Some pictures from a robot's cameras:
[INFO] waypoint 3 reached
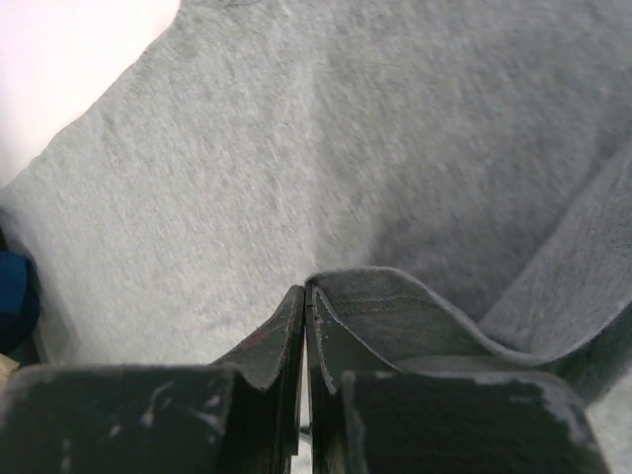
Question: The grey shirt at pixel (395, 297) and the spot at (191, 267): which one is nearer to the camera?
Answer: grey shirt at pixel (395, 297)

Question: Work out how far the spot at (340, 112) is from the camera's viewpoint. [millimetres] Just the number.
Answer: 151

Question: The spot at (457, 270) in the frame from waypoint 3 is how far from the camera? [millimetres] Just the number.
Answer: 143

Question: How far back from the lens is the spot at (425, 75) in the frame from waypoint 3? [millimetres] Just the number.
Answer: 130

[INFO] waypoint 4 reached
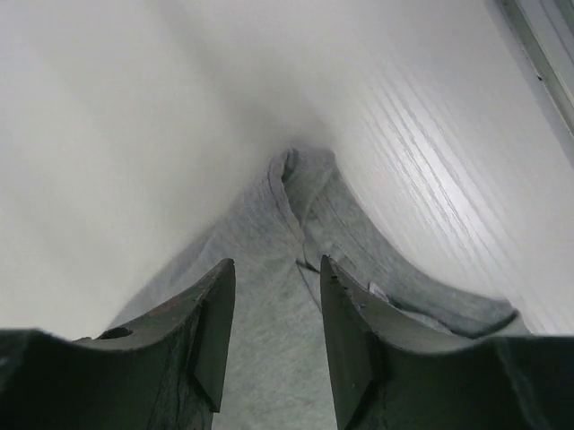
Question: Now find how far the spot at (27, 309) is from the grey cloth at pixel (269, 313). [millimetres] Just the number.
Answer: 203

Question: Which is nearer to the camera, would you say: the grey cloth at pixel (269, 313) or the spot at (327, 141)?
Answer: spot at (327, 141)

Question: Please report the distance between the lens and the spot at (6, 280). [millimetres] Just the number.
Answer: 279

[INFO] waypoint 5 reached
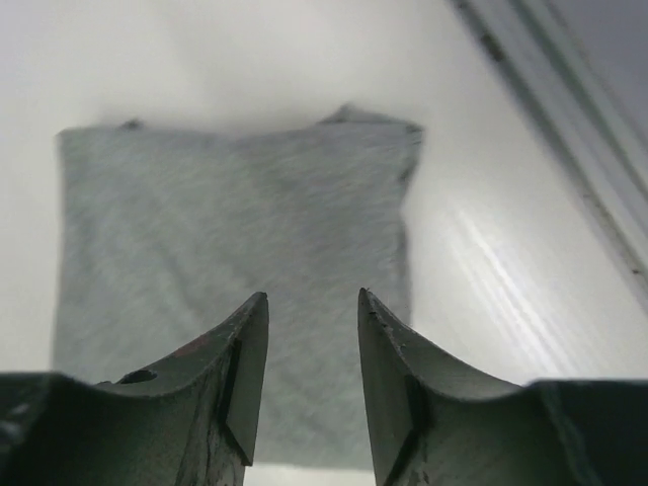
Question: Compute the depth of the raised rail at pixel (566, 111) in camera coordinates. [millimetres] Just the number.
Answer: 224

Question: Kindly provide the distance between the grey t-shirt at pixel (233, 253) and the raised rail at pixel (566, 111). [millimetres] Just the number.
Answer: 222

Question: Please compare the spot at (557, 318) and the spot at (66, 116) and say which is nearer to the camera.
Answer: spot at (557, 318)

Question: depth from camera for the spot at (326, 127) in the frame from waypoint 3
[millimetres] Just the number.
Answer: 157

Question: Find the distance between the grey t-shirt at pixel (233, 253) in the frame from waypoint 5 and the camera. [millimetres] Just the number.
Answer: 272

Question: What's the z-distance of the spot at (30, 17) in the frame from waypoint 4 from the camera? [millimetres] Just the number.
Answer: 222

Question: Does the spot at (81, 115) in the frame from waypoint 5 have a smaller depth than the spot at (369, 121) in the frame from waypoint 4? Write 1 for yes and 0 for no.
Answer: 0

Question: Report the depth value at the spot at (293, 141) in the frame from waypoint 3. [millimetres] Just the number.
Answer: 169

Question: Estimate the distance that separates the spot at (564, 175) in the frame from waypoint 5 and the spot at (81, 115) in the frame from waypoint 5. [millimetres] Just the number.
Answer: 329

